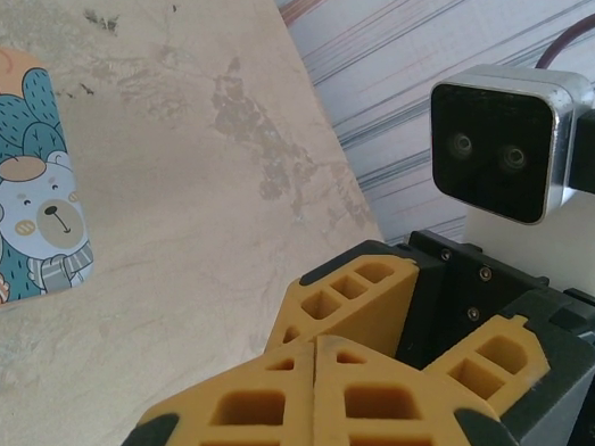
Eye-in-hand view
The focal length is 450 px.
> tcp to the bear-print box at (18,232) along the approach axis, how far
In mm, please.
107 millimetres.
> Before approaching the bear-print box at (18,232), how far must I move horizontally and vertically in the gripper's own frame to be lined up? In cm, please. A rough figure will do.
Left: 14 centimetres / down: 3 centimetres.
